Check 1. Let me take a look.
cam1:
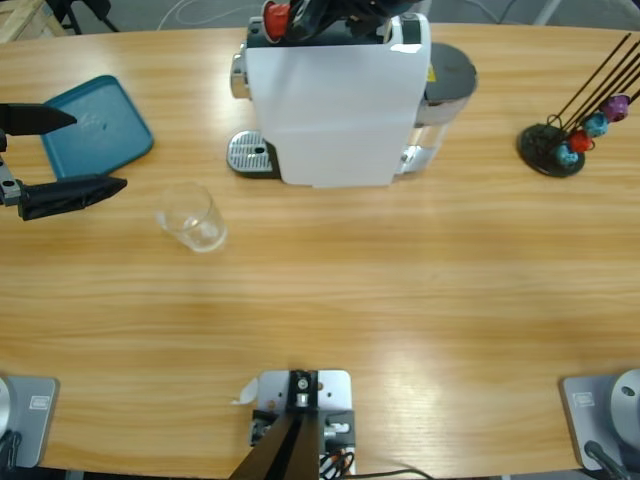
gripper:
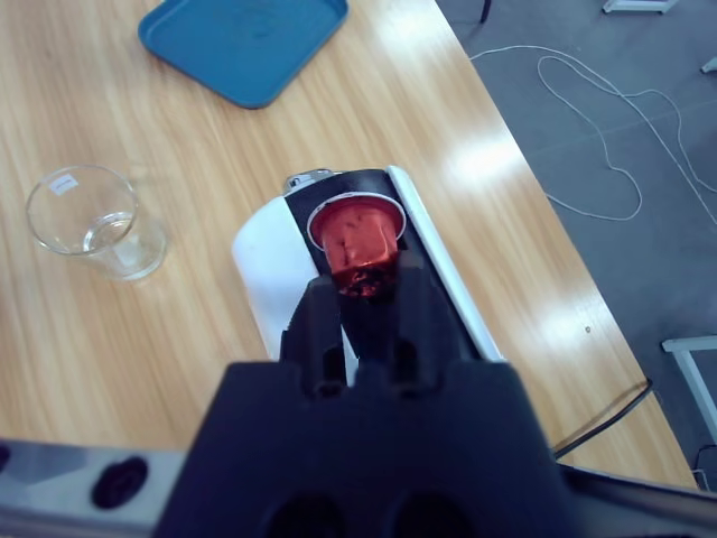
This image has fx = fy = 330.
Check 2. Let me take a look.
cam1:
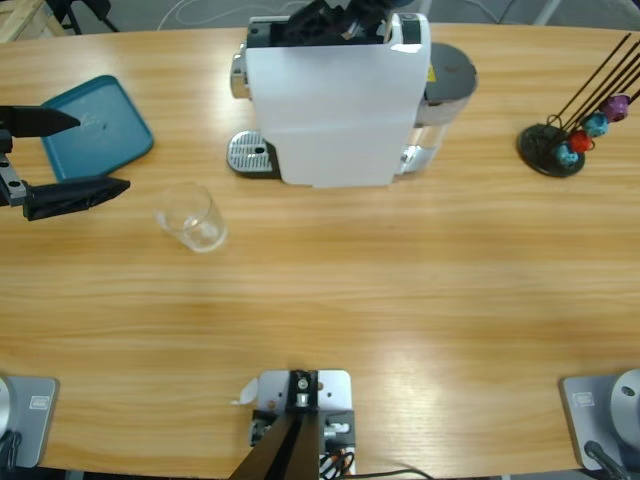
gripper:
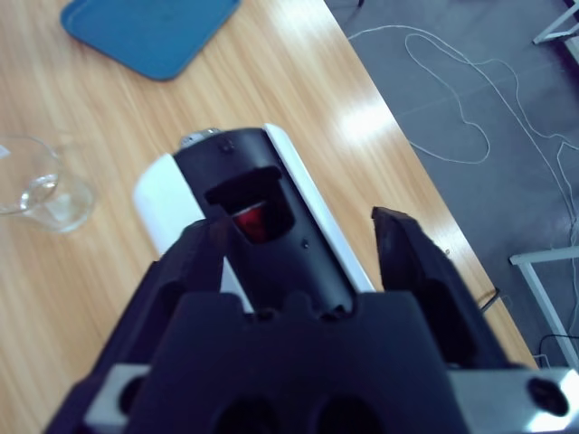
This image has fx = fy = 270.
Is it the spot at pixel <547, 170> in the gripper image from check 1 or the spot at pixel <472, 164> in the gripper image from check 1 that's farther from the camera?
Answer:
spot at pixel <547, 170> in the gripper image from check 1
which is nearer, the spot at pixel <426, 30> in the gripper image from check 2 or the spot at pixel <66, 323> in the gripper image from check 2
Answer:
spot at pixel <66, 323> in the gripper image from check 2
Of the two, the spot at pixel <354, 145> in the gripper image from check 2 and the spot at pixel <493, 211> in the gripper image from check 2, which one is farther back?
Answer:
spot at pixel <493, 211> in the gripper image from check 2
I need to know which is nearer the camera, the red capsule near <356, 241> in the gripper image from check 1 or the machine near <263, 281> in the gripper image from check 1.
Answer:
red capsule
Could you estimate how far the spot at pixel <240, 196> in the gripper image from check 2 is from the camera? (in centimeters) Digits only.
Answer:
13.6
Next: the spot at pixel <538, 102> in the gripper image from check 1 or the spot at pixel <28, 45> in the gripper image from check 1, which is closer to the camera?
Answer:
spot at pixel <28, 45> in the gripper image from check 1
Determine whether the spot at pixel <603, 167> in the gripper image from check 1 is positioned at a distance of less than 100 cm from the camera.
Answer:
no
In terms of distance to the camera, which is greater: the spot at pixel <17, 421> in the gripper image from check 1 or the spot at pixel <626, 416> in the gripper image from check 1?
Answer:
spot at pixel <626, 416> in the gripper image from check 1
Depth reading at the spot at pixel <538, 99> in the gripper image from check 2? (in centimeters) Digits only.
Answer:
209.5
